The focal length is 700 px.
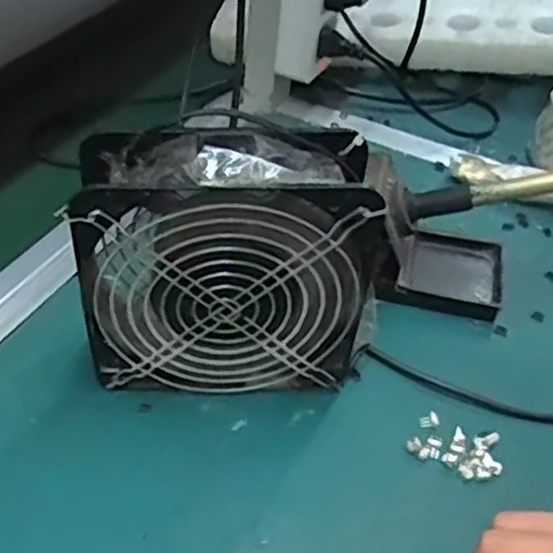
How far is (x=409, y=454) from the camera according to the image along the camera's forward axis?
15.86 inches

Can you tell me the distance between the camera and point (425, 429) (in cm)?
41.3

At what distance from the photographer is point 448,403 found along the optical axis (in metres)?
0.43

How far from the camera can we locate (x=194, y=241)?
0.34 metres

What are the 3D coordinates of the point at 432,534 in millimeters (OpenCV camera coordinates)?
(81, 135, 367)

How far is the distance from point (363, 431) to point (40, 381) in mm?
196

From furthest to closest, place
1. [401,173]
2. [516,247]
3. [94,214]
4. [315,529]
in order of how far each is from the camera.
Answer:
[401,173]
[516,247]
[315,529]
[94,214]

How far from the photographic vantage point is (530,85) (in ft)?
2.26

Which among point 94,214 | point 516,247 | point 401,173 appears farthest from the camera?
point 401,173

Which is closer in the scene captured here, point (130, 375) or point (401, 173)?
point (130, 375)

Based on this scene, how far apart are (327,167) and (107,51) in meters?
0.41

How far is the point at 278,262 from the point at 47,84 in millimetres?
463

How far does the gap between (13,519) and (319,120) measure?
0.45m

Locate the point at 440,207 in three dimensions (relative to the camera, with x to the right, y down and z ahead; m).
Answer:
(0.104, -0.043, 0.463)

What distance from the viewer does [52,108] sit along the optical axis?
2.347 feet

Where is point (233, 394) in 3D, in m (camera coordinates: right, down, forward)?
(-0.026, 0.071, 0.419)

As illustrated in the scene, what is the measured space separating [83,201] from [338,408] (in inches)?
7.78

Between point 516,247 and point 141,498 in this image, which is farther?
point 516,247

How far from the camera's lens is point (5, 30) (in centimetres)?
65.6

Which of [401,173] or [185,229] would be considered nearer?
[185,229]

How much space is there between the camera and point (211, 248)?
1.128ft

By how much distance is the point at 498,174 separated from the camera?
588mm
